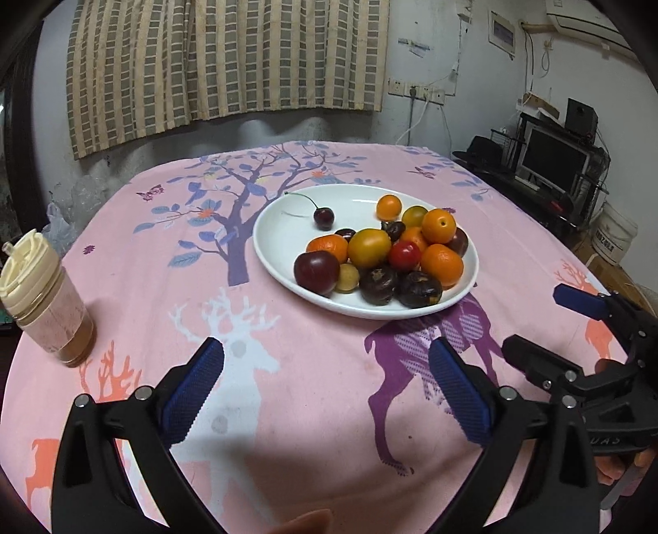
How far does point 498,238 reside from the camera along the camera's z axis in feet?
1.09

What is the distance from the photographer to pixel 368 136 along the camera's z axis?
1.08m

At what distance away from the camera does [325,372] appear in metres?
0.18

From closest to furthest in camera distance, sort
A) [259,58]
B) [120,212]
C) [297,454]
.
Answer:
[297,454] < [120,212] < [259,58]

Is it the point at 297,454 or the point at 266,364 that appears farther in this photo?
the point at 266,364

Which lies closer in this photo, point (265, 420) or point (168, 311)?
point (265, 420)

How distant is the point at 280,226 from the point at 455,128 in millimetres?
1347

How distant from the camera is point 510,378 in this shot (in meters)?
0.17

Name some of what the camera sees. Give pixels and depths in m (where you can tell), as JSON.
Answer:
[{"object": "cream flip lid", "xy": [28, 271]}, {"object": "red cherry tomato", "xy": [404, 255], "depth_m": 0.217}, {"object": "shelf", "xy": [550, 127]}, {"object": "white plate", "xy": [354, 201], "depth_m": 0.364}, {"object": "stemmed cherry", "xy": [324, 218], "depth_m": 0.307}]

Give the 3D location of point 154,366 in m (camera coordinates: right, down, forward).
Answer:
(-0.144, 0.080, 0.165)

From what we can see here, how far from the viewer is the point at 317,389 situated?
0.555ft

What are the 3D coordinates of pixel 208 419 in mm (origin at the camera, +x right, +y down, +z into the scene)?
(-83, 105, 143)

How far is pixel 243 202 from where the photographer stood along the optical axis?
1.237ft

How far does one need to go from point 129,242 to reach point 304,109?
3.091 feet

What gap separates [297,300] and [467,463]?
0.20 meters

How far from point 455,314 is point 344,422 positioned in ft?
0.49

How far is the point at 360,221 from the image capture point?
0.34 meters

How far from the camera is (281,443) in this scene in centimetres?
13.6
